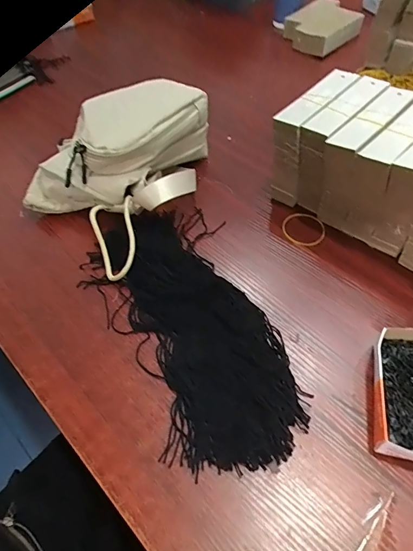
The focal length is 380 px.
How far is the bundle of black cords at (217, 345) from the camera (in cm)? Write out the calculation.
Edge pixels: (167, 214), (229, 471)
Physical size: about 26.0 cm
Size in the image = sqrt((229 - 167)^2 + (471 - 214)^2) = 264 px
Distance from the camera = focal length * physical size / size in the image = 380 * 26.0 / 264 = 37.4 cm
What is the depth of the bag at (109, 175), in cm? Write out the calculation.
Edge pixels: (207, 94), (94, 233)
Physical size: about 21.8 cm
Size in the image = sqrt((207 - 94)^2 + (233 - 94)^2) = 179 px
Distance from the camera = focal length * physical size / size in the image = 380 * 21.8 / 179 = 46.3 cm
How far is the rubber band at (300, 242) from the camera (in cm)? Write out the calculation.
Edge pixels: (281, 230), (325, 230)
Physical size: about 5.1 cm
Size in the image = 325 - 281 = 44 px
Distance from the camera = focal length * physical size / size in the image = 380 * 5.1 / 44 = 44.0 cm
